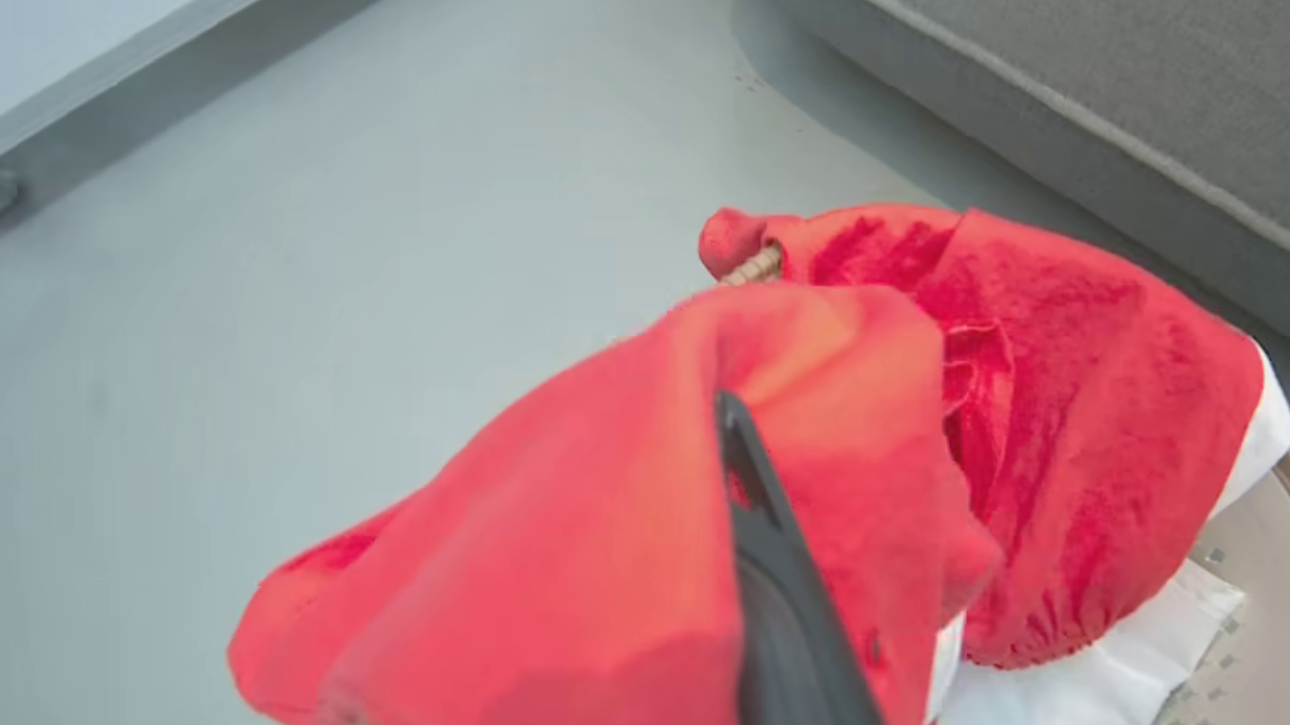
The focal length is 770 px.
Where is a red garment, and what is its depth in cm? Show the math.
Position in the image: (1100, 377)
Endpoints: (913, 206), (1164, 581)
Size in the image = sqrt((1164 - 913)^2 + (581 - 206)^2) = 451 px
Real size ≈ 14.9 cm
Depth = focal length * real size / size in the image = 770 * 14.9 / 451 = 25.4 cm
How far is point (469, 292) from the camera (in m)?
0.436
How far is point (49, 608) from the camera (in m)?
0.359
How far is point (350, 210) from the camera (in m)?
0.459
